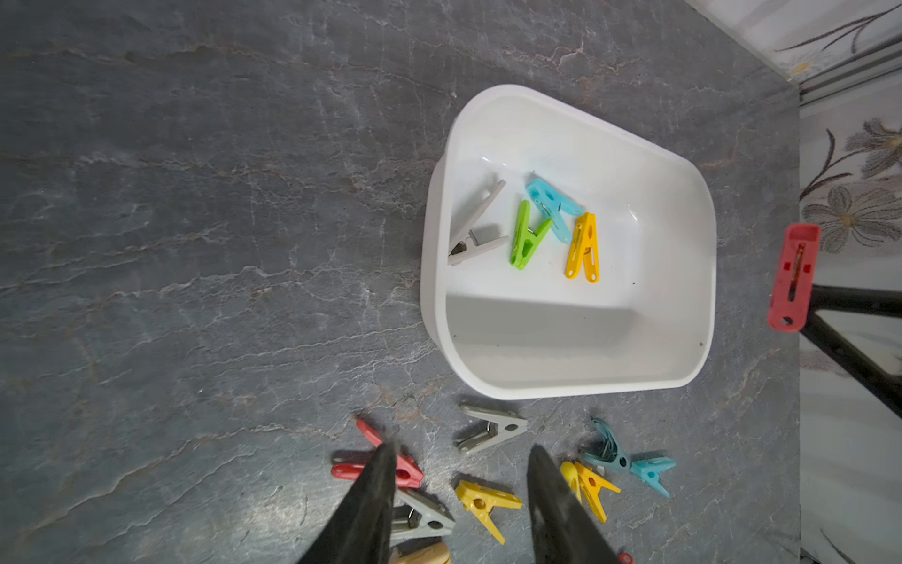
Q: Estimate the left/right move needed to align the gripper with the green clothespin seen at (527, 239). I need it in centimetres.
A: Right: 5.4 centimetres.
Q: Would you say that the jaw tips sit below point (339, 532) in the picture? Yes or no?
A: No.
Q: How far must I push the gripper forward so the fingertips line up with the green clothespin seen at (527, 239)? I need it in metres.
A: 0.166 metres.
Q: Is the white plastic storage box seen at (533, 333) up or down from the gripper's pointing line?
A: Down.
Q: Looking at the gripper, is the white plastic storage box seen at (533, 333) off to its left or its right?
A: Right.
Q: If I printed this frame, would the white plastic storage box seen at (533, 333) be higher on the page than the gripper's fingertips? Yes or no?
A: Yes.
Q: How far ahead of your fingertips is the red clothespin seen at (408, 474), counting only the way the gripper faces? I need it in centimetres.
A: 6.3 centimetres.
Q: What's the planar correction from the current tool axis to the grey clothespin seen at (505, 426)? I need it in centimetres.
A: Right: 3.5 centimetres; down: 10.4 centimetres.
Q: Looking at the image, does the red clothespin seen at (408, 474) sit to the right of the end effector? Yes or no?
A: No.
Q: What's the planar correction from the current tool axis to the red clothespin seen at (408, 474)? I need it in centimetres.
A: Left: 3.1 centimetres; down: 10.6 centimetres.
